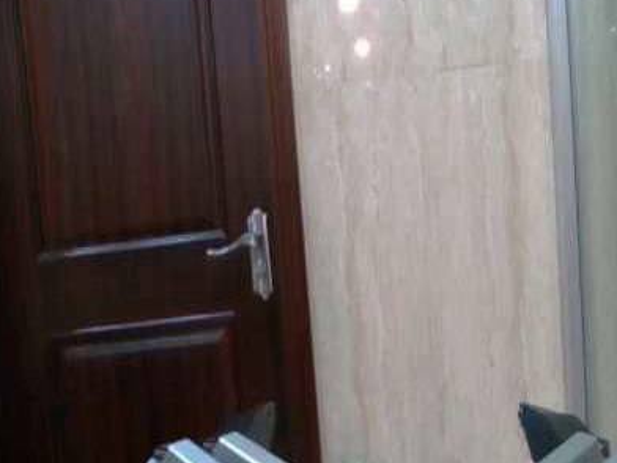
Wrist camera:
What depth does the camera see the point at (380, 438) at?
a: 1.046 meters
b: 0.390 meters
c: 0.238 meters
d: 0.639 meters
a
So how far away from us is the point at (162, 125) in this picture?
a: 0.369 meters
b: 0.667 meters
c: 1.206 meters
c
Report the depth value at the point at (483, 43).
a: 1.003 meters
b: 1.841 meters
a
The point at (3, 183): less than 0.5 meters from camera?
a: No
b: Yes
a
camera to the point at (252, 213) distance pls
a: 1.175 meters
b: 2.309 meters
c: 4.537 meters
a
